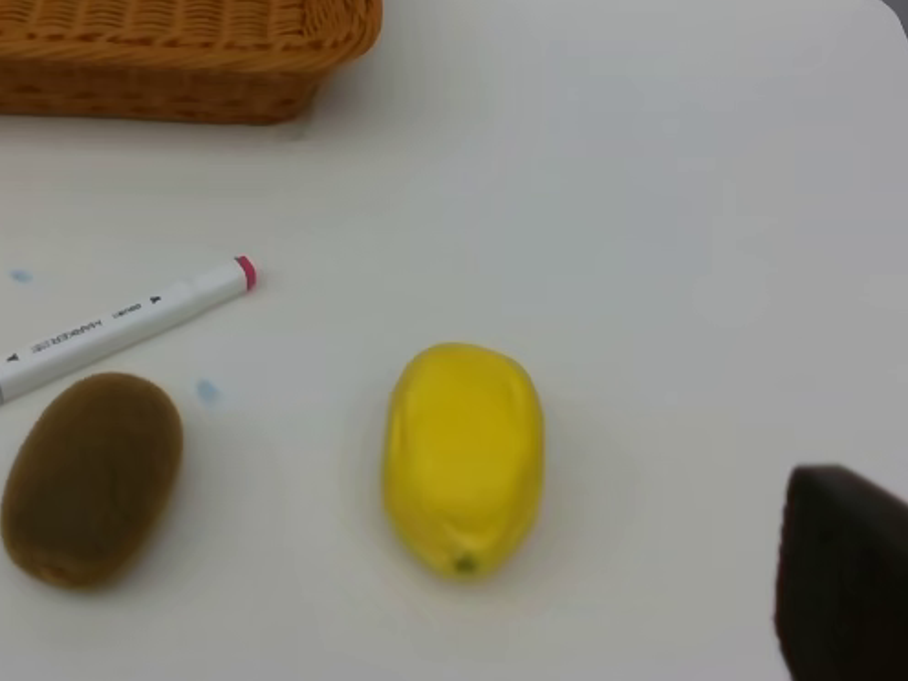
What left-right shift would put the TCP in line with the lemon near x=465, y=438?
Right: 46 mm
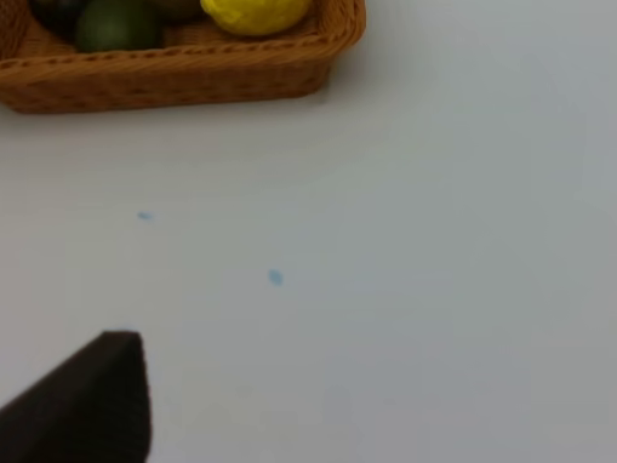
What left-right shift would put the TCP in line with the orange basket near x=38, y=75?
Left: 215 mm
